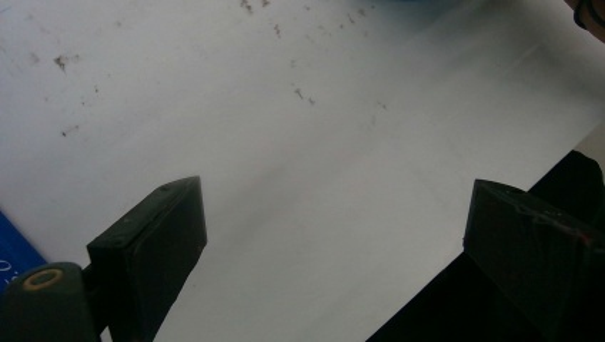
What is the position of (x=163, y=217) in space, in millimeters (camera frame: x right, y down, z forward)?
(-33, 11, 73)

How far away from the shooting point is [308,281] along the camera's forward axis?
205 millimetres

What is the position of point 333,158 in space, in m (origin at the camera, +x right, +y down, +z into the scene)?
(0.022, -0.008, 0.212)

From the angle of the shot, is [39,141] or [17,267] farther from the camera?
[39,141]

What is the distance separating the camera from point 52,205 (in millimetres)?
177

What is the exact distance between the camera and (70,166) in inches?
7.09

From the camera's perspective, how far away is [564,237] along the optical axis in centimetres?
6.2

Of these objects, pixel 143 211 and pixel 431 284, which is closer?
pixel 143 211

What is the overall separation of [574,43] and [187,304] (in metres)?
0.359

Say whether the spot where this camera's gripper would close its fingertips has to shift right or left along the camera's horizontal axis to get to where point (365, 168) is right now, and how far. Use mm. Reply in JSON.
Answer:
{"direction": "right", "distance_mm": 34}

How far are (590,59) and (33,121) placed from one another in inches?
16.19

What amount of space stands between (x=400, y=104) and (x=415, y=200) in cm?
7.0

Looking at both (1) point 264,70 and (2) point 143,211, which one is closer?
(2) point 143,211

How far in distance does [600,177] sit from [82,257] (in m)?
0.480

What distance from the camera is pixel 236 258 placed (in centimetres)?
19.6

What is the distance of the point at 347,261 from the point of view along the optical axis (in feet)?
0.690

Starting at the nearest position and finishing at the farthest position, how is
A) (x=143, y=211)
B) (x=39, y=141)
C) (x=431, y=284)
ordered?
1. (x=143, y=211)
2. (x=39, y=141)
3. (x=431, y=284)

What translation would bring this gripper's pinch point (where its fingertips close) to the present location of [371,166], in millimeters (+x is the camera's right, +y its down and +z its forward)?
(39, -10, 104)

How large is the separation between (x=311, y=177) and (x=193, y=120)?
85 mm

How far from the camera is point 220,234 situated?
195 mm

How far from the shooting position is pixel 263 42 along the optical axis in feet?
0.676

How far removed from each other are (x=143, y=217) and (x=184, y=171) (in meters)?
0.127

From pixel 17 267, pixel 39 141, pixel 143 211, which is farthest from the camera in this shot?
pixel 39 141

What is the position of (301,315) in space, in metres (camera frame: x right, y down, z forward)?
(0.000, 0.096, 0.203)

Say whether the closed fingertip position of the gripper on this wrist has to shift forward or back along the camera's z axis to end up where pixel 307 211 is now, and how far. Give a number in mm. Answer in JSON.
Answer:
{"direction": "forward", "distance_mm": 94}

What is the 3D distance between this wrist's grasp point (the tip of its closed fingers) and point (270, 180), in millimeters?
95

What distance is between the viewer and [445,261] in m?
0.224
